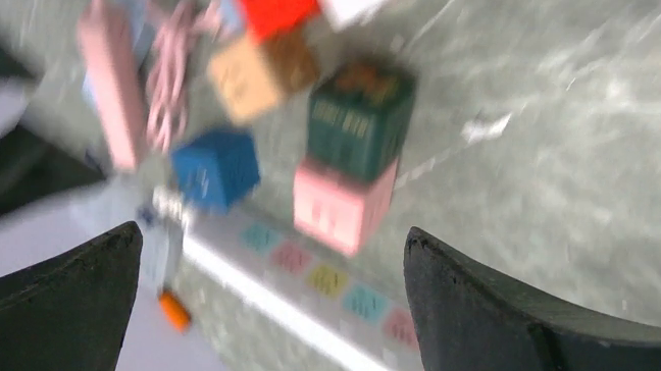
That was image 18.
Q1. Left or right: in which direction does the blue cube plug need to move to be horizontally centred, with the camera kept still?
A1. right

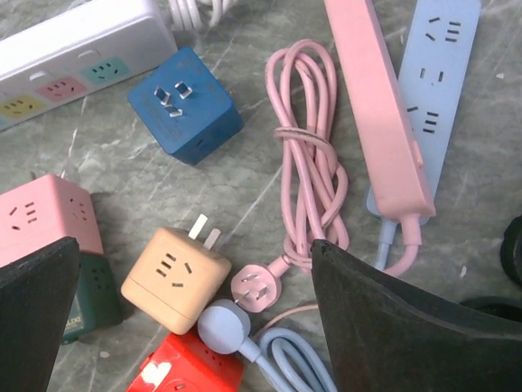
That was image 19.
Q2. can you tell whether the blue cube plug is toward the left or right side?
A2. left

